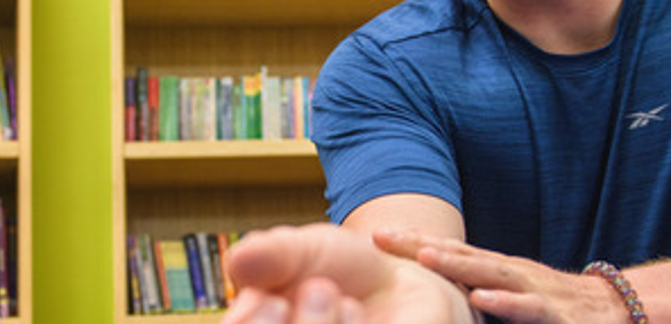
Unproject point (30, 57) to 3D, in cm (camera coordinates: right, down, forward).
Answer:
(-73, -25, 259)

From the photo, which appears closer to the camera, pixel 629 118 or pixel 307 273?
pixel 307 273

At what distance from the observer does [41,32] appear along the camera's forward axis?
2.90 meters

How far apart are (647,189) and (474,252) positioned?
481 millimetres

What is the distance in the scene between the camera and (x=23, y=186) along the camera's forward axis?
2449 millimetres

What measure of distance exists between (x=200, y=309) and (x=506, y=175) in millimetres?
1612

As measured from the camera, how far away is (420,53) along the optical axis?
4.11 feet

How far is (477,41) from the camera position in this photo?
1271mm

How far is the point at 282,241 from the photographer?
0.53m

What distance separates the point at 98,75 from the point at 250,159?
1.82 ft

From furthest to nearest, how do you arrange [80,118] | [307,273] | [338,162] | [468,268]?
[80,118] > [338,162] > [468,268] > [307,273]

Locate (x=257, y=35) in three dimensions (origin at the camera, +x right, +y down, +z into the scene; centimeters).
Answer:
(-21, -35, 300)

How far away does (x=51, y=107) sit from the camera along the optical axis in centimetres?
287

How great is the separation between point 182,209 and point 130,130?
0.32 m

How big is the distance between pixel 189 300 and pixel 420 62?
1.60 metres

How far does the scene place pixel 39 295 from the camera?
281 centimetres

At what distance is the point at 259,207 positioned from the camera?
2938 millimetres

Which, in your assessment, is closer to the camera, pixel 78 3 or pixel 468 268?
pixel 468 268

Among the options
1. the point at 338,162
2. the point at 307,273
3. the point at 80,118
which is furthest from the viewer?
the point at 80,118

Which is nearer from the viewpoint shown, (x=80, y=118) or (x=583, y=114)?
(x=583, y=114)

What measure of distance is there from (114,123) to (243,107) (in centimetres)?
37

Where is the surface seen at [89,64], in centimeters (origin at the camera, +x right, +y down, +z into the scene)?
(-66, -26, 290)

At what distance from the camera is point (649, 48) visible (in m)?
1.22
